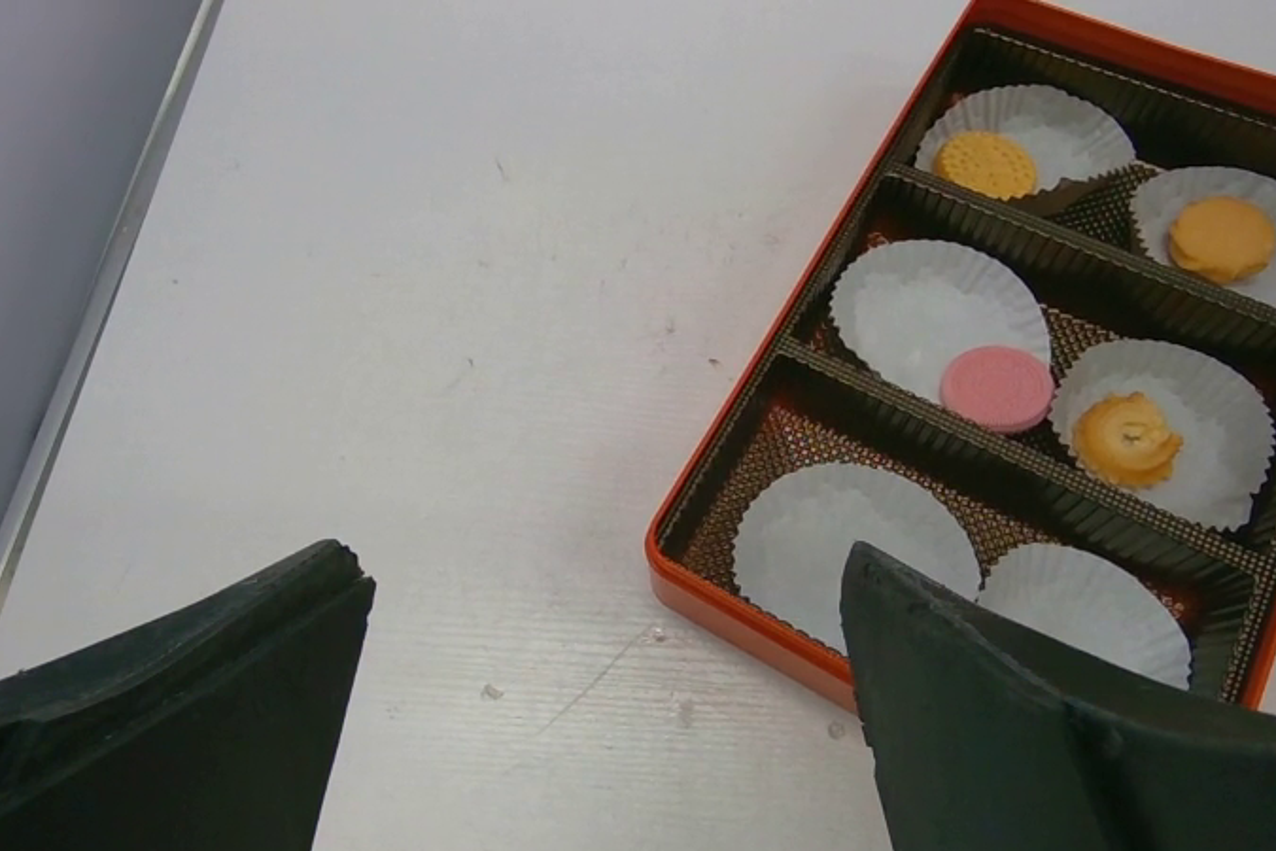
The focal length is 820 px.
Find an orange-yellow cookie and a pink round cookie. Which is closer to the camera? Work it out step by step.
Orange-yellow cookie: at (980, 159), depth ≈ 39.1 cm
Pink round cookie: at (997, 386), depth ≈ 34.6 cm
Compare the depths: 34.6 < 39.1
Closer to the camera: pink round cookie
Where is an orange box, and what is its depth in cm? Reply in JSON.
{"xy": [1208, 112], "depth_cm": 36.6}
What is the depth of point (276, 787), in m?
0.113
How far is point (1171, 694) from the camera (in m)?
0.080
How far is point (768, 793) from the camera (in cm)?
31.0
